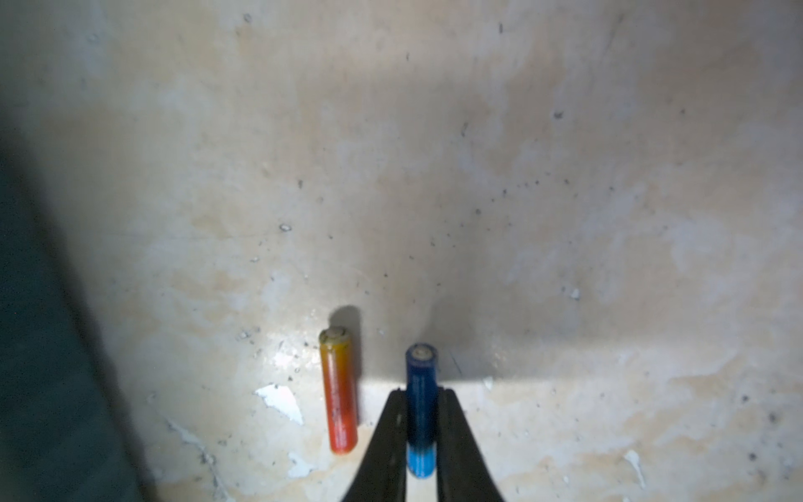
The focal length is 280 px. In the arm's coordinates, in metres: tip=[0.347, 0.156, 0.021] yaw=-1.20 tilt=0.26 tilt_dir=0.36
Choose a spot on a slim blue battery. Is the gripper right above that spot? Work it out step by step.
Slim blue battery: at (421, 369)
Where the gripper would land: (410, 407)
Gap right in the picture ≈ 0.003 m
Gap up in the picture ≈ 0.018 m
Picture right, in the arm's axes = (cos(yaw), sin(yaw)) = (cos(-1.20), sin(-1.20)) = (0.362, -0.932)
Picture up, in the arm's axes = (-sin(yaw), cos(yaw)) = (0.932, 0.362)
Move = gap right * picture right + gap up * picture up = 0.003 * (0.362, -0.932) + 0.018 * (0.932, 0.362) = (0.018, 0.004) m
New position = tip + move = (0.347, 0.156) + (0.018, 0.004) = (0.365, 0.160) m
Length of the move = sqrt(0.018^2 + 0.004^2) = 0.018 m
Lined up (within 0.02 m)? 0.018 < 0.02, so yes
